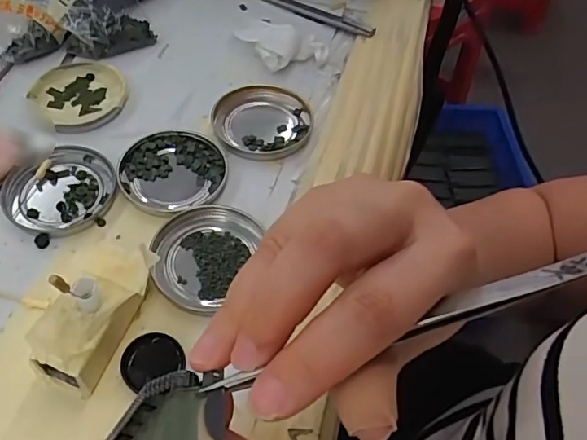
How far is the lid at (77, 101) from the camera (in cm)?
44.3
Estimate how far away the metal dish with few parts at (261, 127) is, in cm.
42.2
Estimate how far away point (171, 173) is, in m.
0.39
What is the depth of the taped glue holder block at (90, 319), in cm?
29.9
